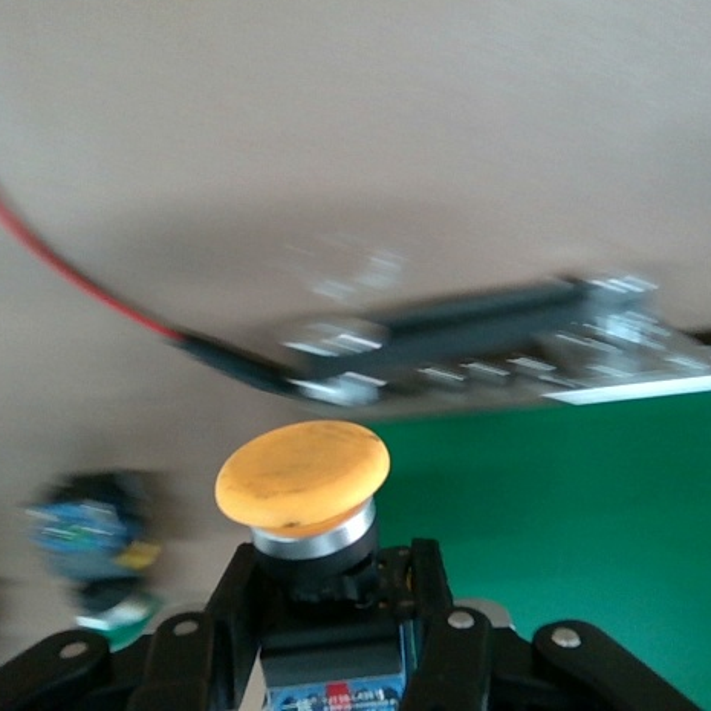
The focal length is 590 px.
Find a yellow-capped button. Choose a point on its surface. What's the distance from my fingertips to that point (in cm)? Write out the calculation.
Where the fingertips would meet: at (339, 574), depth ≈ 16.4 cm
Yellow-capped button: at (301, 477), depth ≈ 12.6 cm
Forward = object depth − fingertip depth = 12.6 − 16.4 = -3.8 cm
Right of the fingertips ≈ -0.5 cm
Down from the fingertips ≈ -3.5 cm
Straight-line distance = √(forward² + right² + down²) = √((-3.8)² + (-0.5)² + (-3.5)²) = 5.2 cm
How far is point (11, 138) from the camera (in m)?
0.23
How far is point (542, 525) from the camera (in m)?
0.20
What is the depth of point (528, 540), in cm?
20.3
